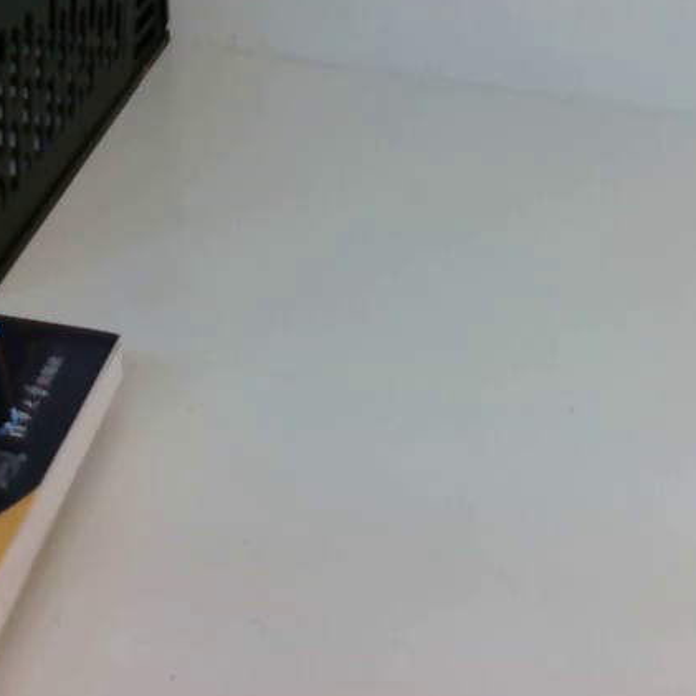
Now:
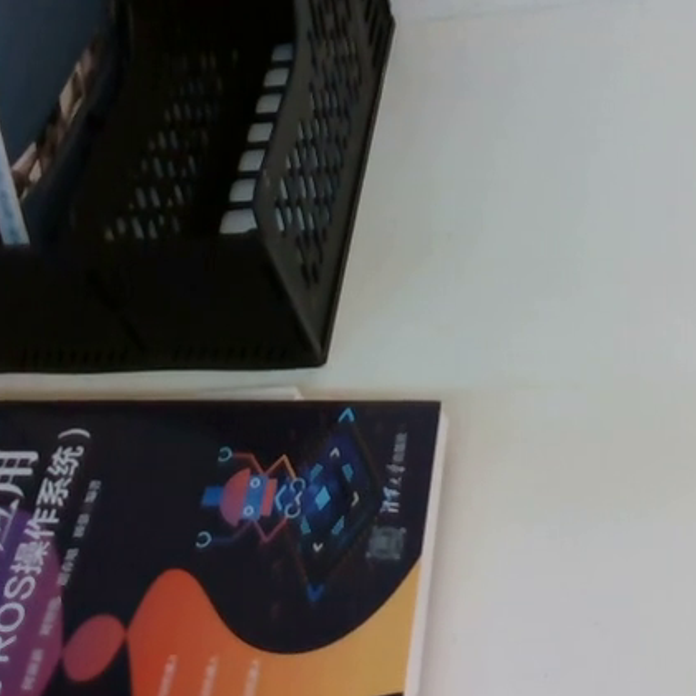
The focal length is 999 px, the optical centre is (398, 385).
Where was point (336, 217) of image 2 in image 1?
[49, 156]
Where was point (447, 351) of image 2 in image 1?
[143, 317]
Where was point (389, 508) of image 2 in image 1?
[11, 431]
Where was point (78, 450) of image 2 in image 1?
out of view
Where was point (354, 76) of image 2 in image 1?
[110, 40]
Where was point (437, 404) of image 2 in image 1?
[113, 337]
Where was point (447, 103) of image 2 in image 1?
[208, 113]
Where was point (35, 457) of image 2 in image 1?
out of view
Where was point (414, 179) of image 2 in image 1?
[152, 163]
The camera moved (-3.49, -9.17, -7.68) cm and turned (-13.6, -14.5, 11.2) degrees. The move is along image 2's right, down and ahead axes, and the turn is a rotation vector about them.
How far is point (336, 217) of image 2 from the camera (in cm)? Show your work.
Same point in image 1: (49, 156)
Lens distortion: small
Without the rotation = (49, 156) rotated by (13.6, 14.5, -11.2) degrees = (238, -38)
Disparity in y = -38 − 217 = -255 px
Pixels from centre = -38 − 385 = -423 px
Depth = (focal length × move down − pixels from centre × move ahead) / disparity = (999 × (-9.17) − (-423) × (-7.68)) / (-255) = (-9160.83 − 3248.64) / (-255) = -12409.47 / (-255) = 48.7 cm
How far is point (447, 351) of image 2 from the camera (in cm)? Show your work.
Same point in image 1: (143, 317)
Lens distortion: small
Without the rotation = (143, 317) rotated by (13.6, 14.5, -11.2) degrees = (364, 105)
Disparity in y = 105 − 351 = -246 px
Pixels from centre = 105 − 385 = -280 px
Depth = (focal length × move down − pixels from centre × move ahead) / disparity = (999 × (-9.17) − (-280) × (-7.68)) / (-246) = (-9160.83 − 2150.4) / (-246) = -11311.23 / (-246) = 46.0 cm
